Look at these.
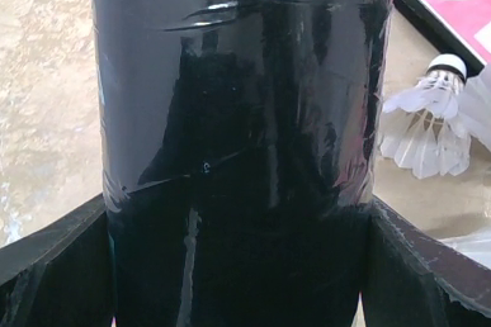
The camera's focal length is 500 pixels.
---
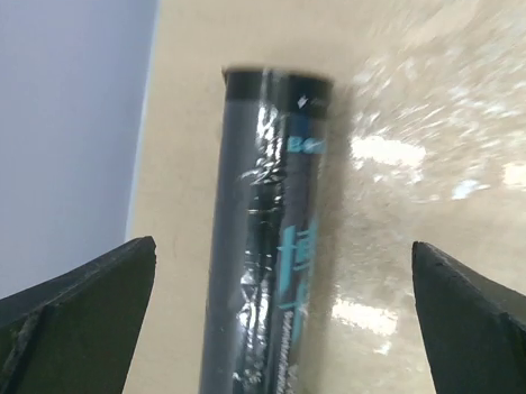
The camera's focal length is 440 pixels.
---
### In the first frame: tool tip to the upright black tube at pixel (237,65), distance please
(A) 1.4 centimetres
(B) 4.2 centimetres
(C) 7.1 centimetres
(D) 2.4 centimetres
C

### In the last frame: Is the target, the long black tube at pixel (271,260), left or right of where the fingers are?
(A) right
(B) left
B

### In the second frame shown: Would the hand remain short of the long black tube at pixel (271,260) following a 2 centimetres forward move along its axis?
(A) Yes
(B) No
A

